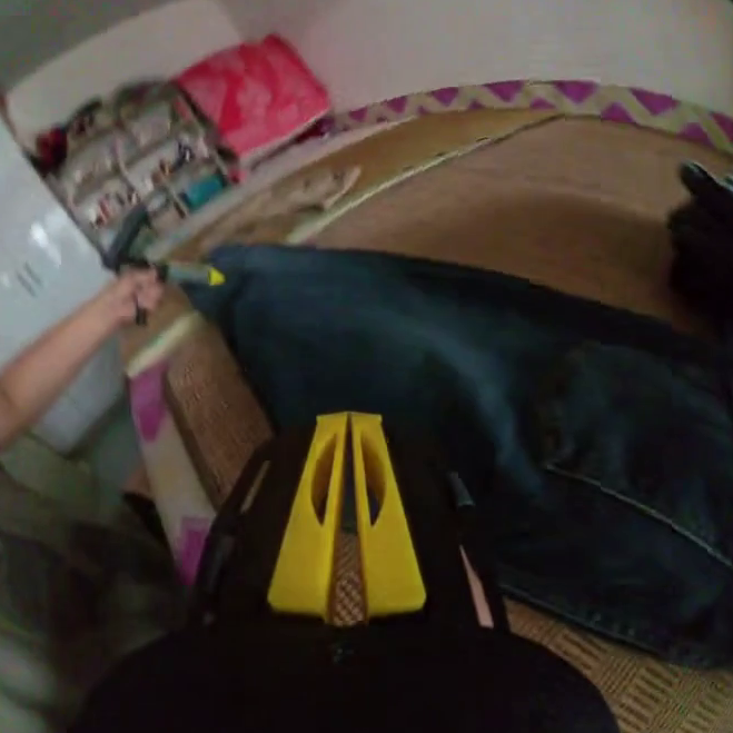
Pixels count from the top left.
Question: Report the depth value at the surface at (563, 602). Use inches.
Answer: I'd say 7.1 in.

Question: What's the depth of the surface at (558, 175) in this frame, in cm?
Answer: It's roughly 66.8 cm from the lens.

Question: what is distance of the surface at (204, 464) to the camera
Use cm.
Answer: It's roughly 42.2 cm from the lens.

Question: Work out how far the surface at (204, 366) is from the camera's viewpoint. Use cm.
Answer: The depth is 58.8 cm.

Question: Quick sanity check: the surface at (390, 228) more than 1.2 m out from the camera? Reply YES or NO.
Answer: NO

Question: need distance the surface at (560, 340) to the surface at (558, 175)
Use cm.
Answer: ~65.0 cm

